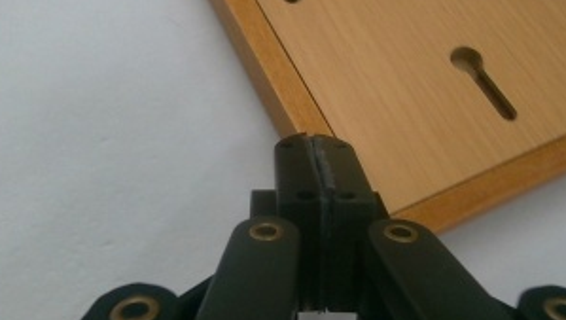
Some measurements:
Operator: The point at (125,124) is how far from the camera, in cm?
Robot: 14
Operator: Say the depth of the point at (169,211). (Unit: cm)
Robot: 12
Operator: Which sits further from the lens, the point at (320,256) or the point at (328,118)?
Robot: point at (328,118)
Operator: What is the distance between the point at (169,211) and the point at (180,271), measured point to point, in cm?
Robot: 2
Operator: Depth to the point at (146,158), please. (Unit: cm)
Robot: 13
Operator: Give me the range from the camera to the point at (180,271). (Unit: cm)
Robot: 12
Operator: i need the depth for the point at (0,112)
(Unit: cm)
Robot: 14
